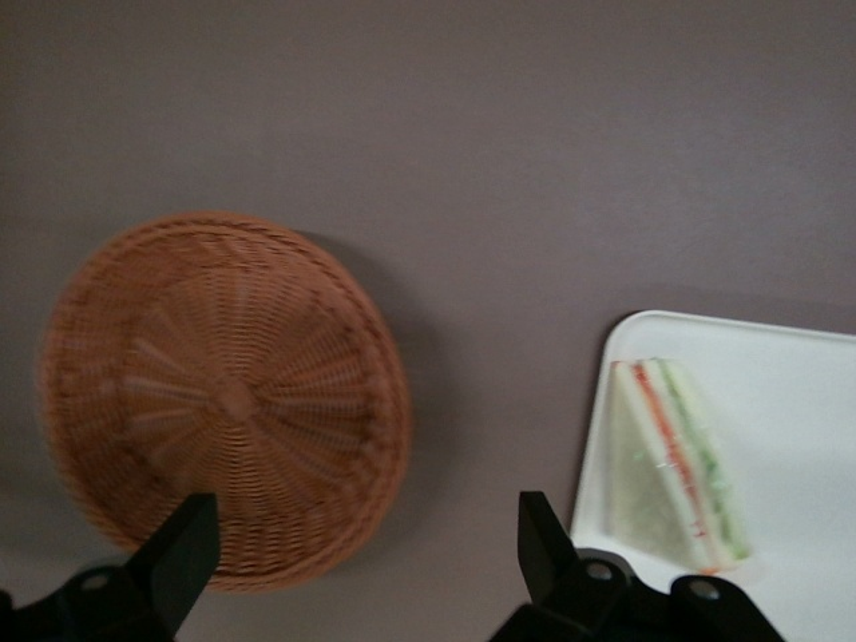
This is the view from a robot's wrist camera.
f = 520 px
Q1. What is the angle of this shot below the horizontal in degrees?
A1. 79

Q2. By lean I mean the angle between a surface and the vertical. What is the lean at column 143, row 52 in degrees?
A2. 90

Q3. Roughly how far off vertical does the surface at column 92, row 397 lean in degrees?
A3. 37

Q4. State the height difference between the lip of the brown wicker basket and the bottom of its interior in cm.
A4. 4.2

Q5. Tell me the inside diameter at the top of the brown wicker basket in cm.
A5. 27.3

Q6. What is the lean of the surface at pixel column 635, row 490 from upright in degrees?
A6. 89

